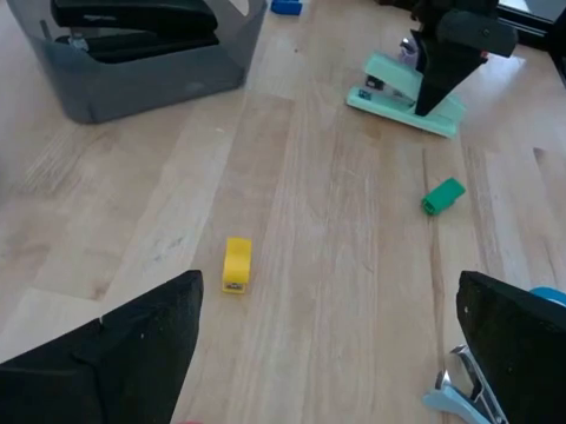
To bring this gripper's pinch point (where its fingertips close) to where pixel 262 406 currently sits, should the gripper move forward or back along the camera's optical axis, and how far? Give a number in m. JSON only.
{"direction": "forward", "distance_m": 0.120}

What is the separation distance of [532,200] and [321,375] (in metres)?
0.292

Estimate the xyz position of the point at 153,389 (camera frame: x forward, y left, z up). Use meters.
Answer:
(0.078, 0.026, -0.036)

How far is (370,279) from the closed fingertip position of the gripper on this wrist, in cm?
19.6

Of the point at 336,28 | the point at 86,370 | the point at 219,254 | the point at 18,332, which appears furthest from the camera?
the point at 336,28

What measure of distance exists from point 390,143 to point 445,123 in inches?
2.58

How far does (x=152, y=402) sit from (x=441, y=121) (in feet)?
1.311

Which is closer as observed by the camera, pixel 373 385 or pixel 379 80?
pixel 373 385

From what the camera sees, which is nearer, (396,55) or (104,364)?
(104,364)

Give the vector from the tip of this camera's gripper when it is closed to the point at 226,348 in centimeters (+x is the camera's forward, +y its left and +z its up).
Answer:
(13.6, 4.9, -6.7)

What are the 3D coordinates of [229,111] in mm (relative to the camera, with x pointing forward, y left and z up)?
(372, 52, 98)

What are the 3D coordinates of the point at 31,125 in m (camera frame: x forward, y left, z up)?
(0.317, 0.207, 0.071)

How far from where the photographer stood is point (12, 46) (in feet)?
1.200

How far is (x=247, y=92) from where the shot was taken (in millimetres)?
393

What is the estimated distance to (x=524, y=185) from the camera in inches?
15.47

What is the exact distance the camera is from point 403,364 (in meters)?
0.260

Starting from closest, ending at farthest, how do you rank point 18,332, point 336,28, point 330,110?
point 18,332, point 330,110, point 336,28

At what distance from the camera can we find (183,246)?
0.281m

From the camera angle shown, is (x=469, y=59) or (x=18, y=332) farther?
(x=469, y=59)

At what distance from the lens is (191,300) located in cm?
9.6

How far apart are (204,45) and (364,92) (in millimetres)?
174

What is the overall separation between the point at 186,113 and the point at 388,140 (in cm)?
20.2

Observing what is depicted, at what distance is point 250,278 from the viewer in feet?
0.906

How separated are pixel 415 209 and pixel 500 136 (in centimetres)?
18.0

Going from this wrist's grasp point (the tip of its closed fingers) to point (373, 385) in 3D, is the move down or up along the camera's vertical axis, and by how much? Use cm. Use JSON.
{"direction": "down", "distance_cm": 9.5}

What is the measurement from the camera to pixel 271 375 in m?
0.241

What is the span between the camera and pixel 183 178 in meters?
0.316
